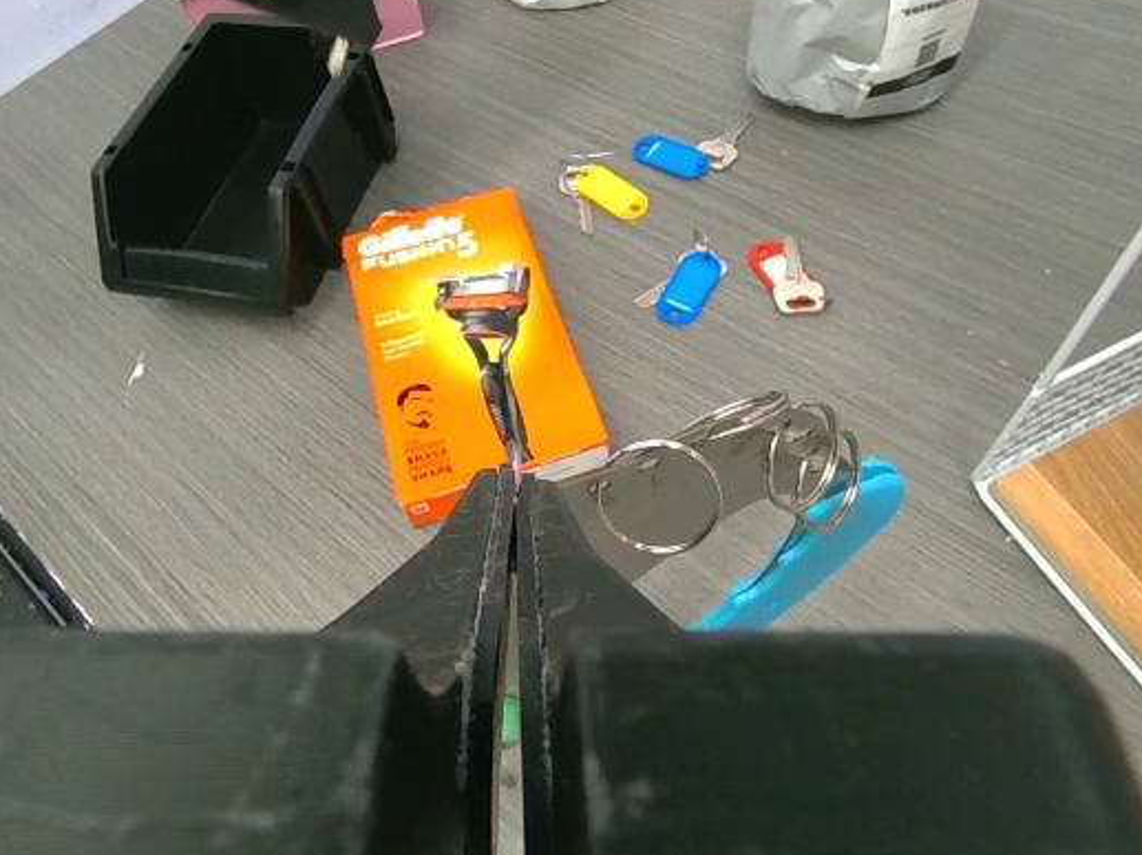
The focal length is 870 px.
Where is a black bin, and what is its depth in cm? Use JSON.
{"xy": [233, 182], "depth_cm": 55.3}
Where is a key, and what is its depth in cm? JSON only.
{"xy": [718, 149], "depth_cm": 50.8}
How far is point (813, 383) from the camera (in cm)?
41.6
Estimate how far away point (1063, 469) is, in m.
0.361
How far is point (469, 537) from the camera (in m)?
0.111
